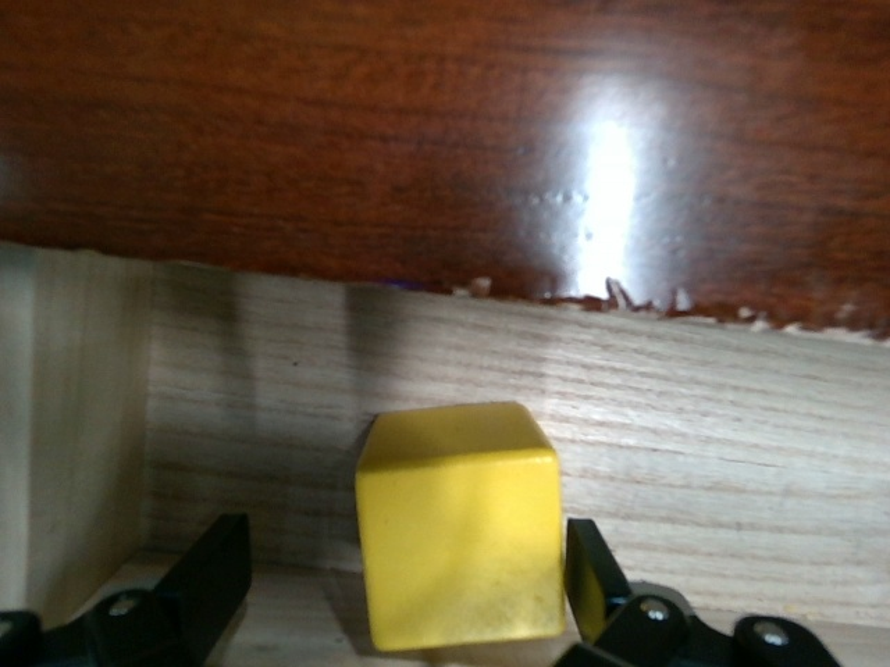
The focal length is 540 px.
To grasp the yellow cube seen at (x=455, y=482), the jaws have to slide right.
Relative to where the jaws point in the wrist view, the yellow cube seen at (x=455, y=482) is 2.8 cm up.
